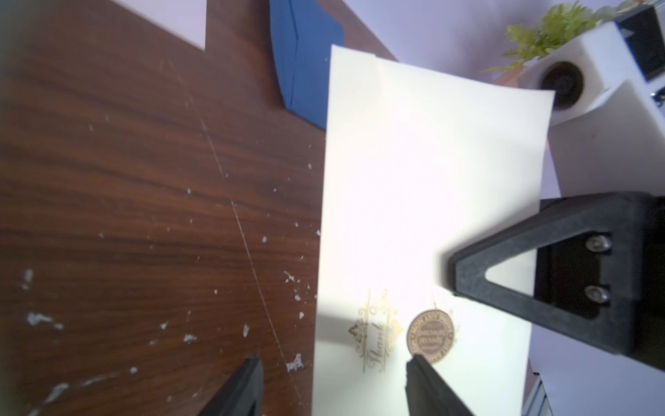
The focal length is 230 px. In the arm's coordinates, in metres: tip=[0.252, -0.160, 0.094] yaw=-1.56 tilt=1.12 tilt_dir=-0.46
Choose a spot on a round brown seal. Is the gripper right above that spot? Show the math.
Round brown seal: at (430, 332)
Where the gripper would land: (333, 358)
Offset right in the image ≈ 0.028 m
Offset up in the image ≈ 0.009 m
Image right, in the arm's axes = (cos(yaw), sin(yaw)) = (cos(-1.56), sin(-1.56)) = (0.011, -1.000)
Image up, in the arm's axes = (-sin(yaw), cos(yaw)) = (1.000, 0.011)
Move = offset right · image right + offset up · image up = 0.028 · (0.011, -1.000) + 0.009 · (1.000, 0.011) = (0.009, -0.028) m
Target = tip + move = (0.252, -0.160) + (0.009, -0.028) = (0.261, -0.188) m
Distance to move = √(0.009² + (-0.028)²) = 0.029 m
Lined up (within 0.02 m)? 0.029 ≥ 0.02, so no
